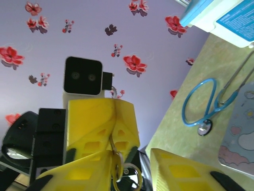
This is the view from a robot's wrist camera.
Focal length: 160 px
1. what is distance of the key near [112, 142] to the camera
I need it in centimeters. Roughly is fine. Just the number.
10
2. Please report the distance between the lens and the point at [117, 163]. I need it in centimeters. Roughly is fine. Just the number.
9
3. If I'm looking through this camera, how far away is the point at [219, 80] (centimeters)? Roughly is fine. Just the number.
44
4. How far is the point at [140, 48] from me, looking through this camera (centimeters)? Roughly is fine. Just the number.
73
